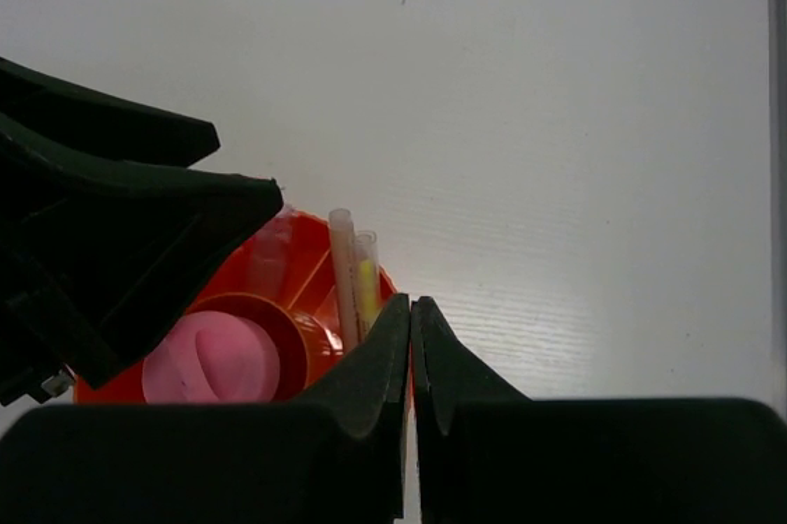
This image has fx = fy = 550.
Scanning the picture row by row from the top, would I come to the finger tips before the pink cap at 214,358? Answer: yes
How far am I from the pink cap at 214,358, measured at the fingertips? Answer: 75mm
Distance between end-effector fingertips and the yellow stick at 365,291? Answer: 107mm
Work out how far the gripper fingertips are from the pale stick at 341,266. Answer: 109mm
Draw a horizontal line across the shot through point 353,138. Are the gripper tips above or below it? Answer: below
